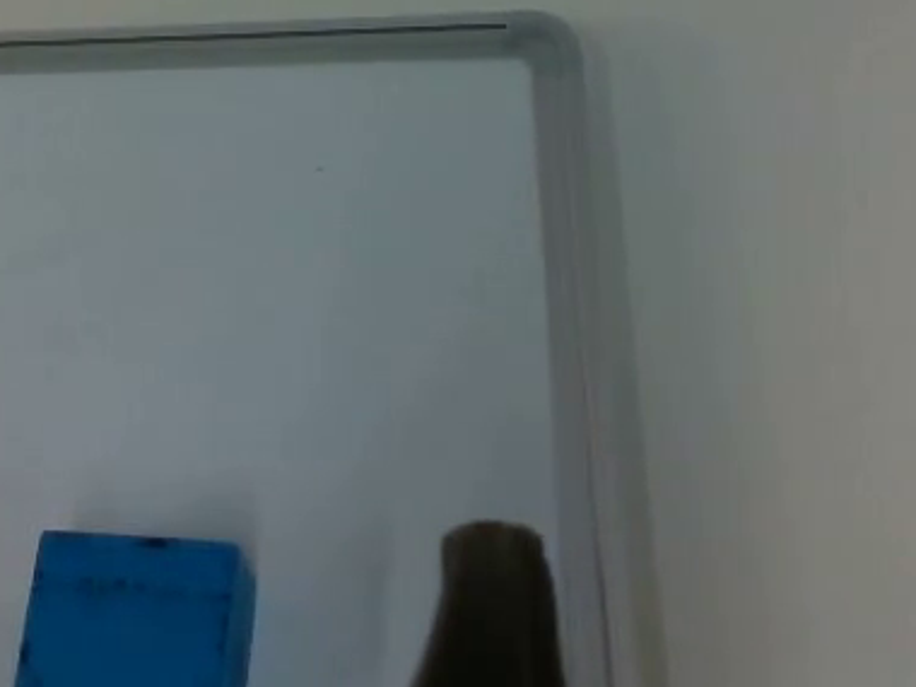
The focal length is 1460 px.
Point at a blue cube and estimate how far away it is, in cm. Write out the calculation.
Position in the image: (136, 649)
Edges: (22, 640), (247, 660)
Span in the image = √((247 - 22)² + (660 - 640)²) = 226 px
True span ≈ 5.7 cm
Distance from the camera = focal length × true span / span in the image = 1460 × 5.7 / 226 = 36.8 cm
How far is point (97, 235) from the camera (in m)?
0.465
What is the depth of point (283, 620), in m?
0.406
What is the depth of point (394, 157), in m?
0.471
